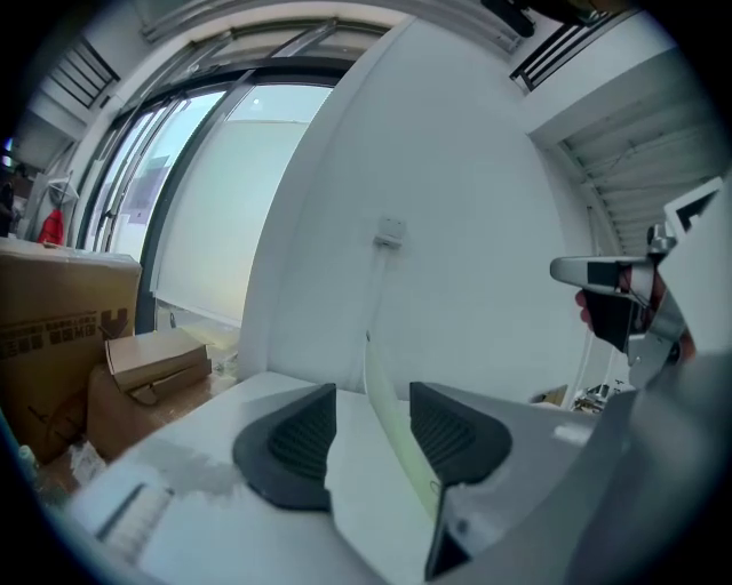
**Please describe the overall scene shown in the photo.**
A wide-angle view shows an indoor space with white walls, with a dark two-jawed gripper near a thin, pale green item above a light surface. Brown containers are stacked to the left, beneath tall dark-framed glass panels. On the right, part of another metallic device is visible with a hand behind it.

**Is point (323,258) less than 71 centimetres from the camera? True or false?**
True.

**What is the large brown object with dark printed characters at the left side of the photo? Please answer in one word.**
Box

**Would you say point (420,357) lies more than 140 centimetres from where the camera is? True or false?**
False.

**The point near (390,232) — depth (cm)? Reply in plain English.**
Depth: 49.2 centimetres.

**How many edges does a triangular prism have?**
Nine edges

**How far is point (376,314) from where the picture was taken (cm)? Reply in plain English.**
51.9 centimetres.

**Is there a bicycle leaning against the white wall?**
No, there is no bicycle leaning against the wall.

